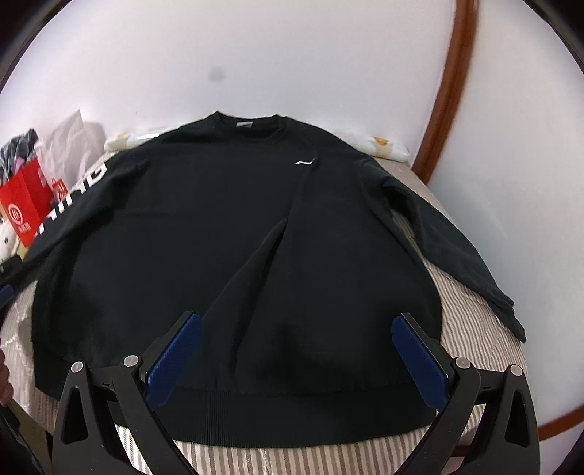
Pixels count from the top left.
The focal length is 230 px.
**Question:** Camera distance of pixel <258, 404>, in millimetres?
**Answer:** 155

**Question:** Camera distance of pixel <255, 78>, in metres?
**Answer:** 0.429

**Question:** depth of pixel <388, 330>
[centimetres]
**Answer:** 21.0

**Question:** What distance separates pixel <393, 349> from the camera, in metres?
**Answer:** 0.196

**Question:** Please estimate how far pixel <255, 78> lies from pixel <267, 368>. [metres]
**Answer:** 0.587

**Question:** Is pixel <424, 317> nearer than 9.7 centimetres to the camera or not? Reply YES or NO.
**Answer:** NO

